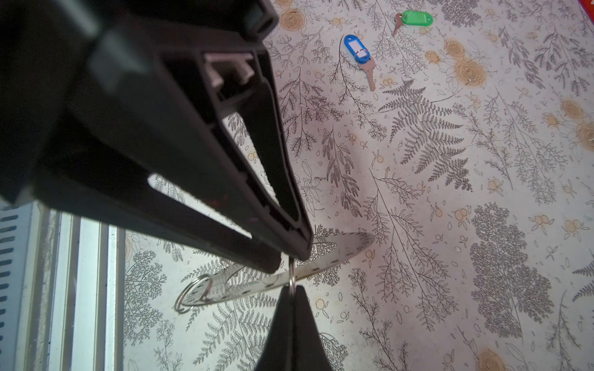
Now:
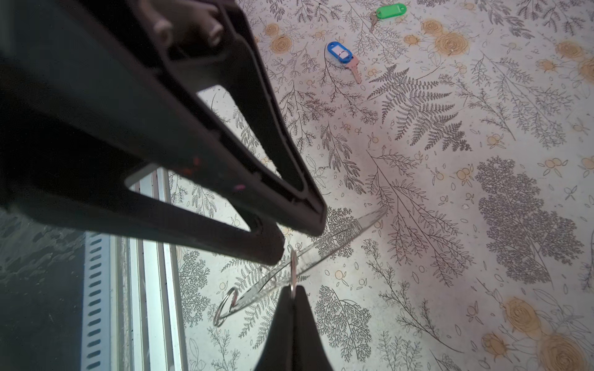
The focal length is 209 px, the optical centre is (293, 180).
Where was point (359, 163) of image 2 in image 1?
[359, 181]
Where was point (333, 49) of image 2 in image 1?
[350, 44]
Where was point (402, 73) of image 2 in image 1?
[417, 91]
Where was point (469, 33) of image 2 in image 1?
[488, 66]
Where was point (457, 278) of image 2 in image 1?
[439, 323]
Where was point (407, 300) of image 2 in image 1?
[387, 341]
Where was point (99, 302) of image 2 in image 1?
[5, 300]
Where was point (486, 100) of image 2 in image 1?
[493, 141]
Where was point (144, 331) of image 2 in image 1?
[67, 345]
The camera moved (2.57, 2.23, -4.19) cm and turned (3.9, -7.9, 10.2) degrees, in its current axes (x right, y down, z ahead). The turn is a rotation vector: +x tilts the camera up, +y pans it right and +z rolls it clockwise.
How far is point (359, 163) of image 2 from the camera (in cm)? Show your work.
Same point in image 1: (359, 181)
Lens distortion: small
Without the rotation = (359, 181) rotated by (-3.9, 7.9, -10.2) degrees = (393, 181)
Parallax in x = 393 - 359 = 34 px
Pixels from centre = 393 - 293 = 100 px
Depth = (focal length * move right - pixels from centre * move ahead) / parallax = (209 * 2.57 - 100 * (-4.19)) / 34 = (537.13 - (-419)) / 34 = 956.13 / 34 = 28.1 cm
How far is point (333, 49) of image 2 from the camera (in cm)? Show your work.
Same point in image 1: (350, 44)
Lens distortion: small, but non-square pixels can throw off triangulation
Depth ~ 34.0 cm
